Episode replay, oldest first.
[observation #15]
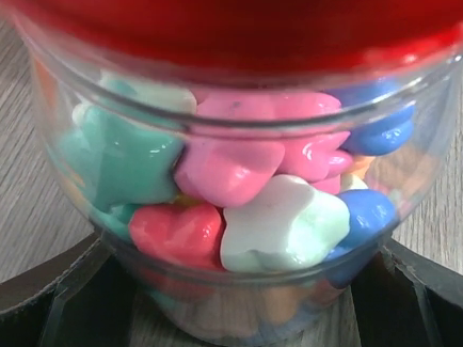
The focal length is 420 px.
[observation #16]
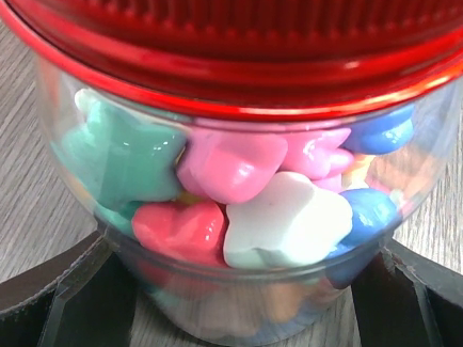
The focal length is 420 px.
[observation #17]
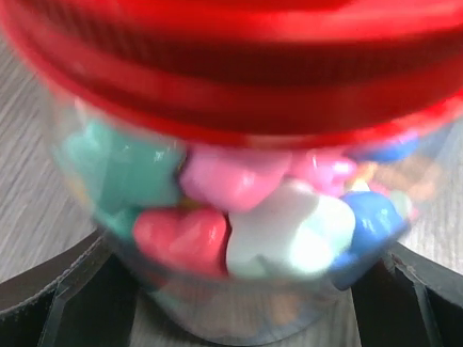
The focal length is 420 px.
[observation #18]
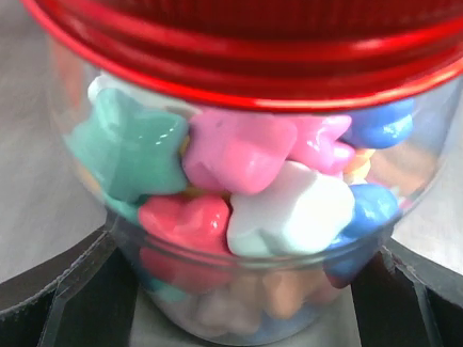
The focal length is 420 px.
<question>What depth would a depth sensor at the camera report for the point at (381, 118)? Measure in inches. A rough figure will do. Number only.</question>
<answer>3</answer>
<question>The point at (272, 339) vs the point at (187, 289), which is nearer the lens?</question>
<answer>point at (187, 289)</answer>
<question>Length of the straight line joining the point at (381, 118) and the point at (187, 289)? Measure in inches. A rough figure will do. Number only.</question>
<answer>2</answer>
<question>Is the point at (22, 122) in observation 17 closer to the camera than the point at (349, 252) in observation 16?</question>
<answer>no</answer>
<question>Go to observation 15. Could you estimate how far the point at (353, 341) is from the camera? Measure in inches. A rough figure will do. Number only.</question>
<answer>5</answer>
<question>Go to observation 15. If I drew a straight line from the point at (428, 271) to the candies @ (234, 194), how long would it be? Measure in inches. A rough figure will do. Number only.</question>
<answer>2</answer>
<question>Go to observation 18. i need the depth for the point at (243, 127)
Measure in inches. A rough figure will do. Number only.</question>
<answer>3</answer>
